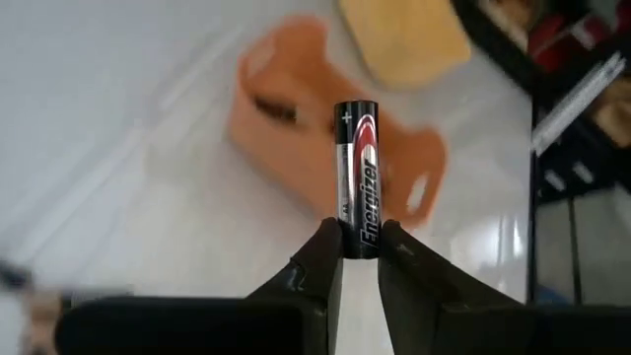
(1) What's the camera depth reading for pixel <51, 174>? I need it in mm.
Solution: 179 mm
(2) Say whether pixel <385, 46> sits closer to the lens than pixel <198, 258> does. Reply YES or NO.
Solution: NO
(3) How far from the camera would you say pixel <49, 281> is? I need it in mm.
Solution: 164 mm
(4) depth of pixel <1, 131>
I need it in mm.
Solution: 174 mm
